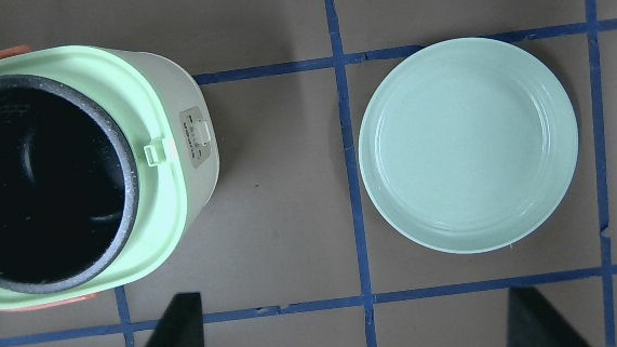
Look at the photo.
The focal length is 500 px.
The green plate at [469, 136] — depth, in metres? 0.474 metres
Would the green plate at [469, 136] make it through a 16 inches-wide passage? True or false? true
